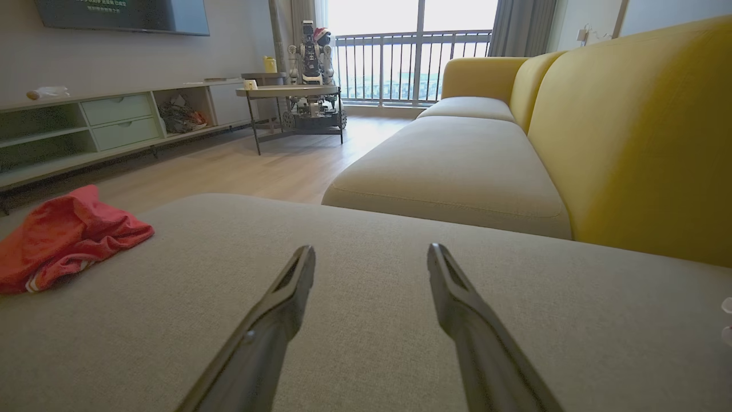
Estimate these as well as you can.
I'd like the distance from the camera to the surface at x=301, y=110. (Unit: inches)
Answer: 121.1in.
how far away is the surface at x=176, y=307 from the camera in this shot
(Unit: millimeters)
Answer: 285mm.
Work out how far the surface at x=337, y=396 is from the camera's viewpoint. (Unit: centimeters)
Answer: 20.5cm.
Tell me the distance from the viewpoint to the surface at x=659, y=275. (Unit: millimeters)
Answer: 330mm.
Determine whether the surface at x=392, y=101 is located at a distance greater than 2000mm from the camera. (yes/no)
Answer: Yes.
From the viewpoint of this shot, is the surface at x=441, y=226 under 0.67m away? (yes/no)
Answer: Yes.
